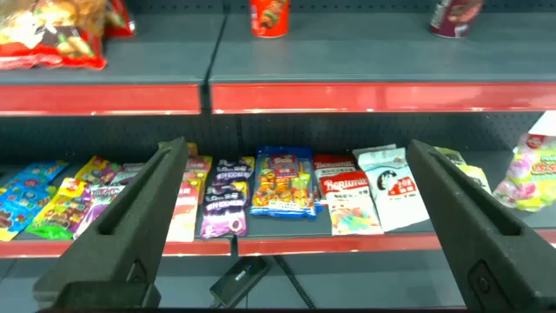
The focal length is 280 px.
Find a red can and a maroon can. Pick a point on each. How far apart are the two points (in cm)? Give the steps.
Red can: at (263, 18), depth ≈ 47.4 cm
Maroon can: at (445, 26), depth ≈ 49.3 cm
Gap in the image plane ≈ 31.8 cm
Depth gap = 49.3 - 47.4 = 1.9 cm
Distance = √(gap in the image plane² + depth gap²) = √(31.8² + 1.9²) = 31.9 cm
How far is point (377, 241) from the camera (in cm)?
68.5
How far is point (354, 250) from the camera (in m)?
0.69
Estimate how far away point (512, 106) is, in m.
0.40
